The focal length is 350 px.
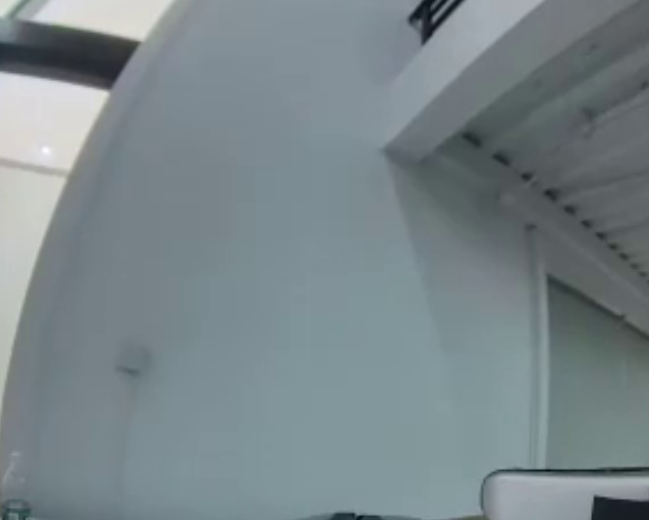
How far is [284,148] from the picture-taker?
142.6 cm

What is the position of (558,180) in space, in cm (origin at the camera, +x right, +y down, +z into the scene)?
(143.5, -56.2, 195.4)

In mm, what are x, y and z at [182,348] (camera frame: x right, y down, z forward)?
(-447, 263, 1028)

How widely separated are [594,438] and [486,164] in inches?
92.71

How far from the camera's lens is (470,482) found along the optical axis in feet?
4.214

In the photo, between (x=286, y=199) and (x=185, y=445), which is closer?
(x=185, y=445)

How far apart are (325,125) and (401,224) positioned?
0.552 meters

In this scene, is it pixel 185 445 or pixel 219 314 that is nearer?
pixel 185 445

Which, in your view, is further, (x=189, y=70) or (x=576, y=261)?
(x=576, y=261)

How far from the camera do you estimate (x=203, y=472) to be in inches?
35.88

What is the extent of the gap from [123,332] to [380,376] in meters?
0.922

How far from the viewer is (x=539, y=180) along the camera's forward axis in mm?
1995

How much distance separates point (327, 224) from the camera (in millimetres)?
1395

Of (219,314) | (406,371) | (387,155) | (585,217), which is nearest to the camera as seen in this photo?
(219,314)

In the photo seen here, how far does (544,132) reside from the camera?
167.2 centimetres

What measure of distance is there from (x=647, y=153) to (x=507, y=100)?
0.925 m

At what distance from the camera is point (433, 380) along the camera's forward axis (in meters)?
1.374

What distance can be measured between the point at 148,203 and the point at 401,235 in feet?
3.330

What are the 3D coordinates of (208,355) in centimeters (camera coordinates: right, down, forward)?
(-37.4, 29.2, 105.2)

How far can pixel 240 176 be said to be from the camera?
130.6 cm

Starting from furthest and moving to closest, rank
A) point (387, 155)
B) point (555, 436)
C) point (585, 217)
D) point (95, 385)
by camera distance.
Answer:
point (585, 217)
point (555, 436)
point (387, 155)
point (95, 385)

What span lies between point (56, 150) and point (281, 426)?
150.6 cm

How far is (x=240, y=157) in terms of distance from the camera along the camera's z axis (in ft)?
4.368
